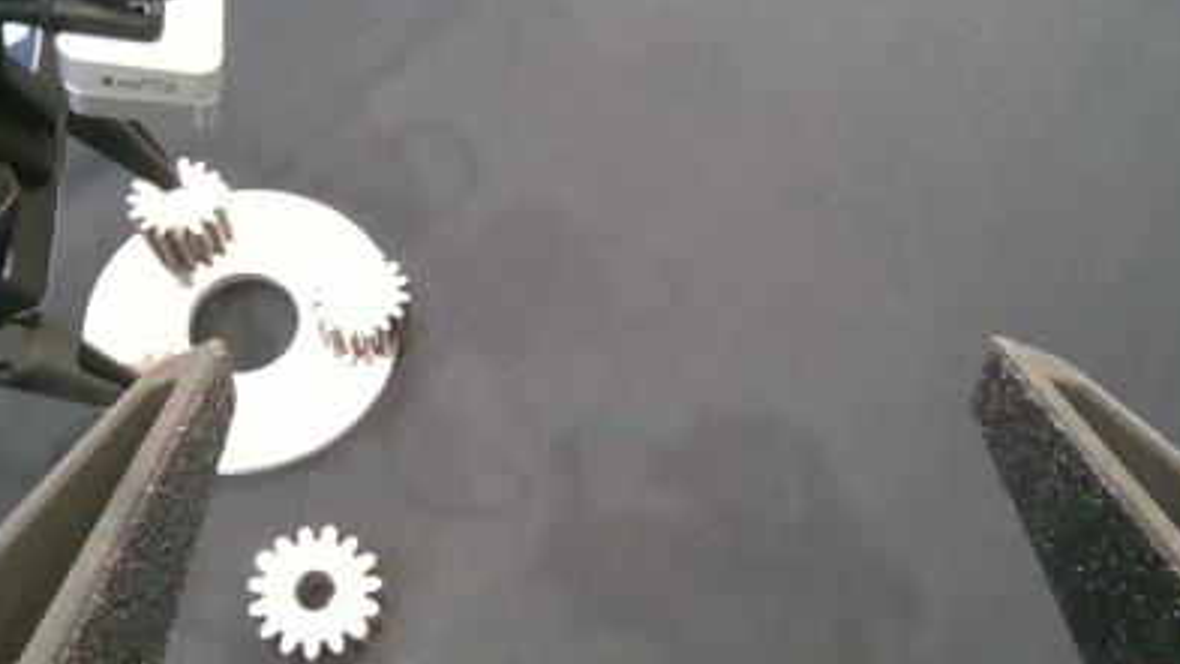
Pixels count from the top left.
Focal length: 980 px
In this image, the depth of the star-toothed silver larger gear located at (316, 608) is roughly 39.7 cm.
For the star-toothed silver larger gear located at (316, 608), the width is 5.2 cm.
